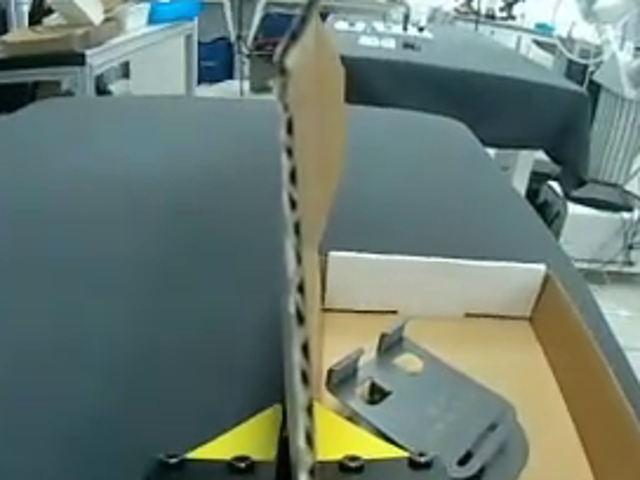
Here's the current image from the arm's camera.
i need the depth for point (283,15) The camera is 158.4 in from point (283,15).
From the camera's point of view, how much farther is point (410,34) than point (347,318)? 50.0 in, approximately.
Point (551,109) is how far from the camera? It's 44.5 in away.
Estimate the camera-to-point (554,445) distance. Close to 8.6 in.
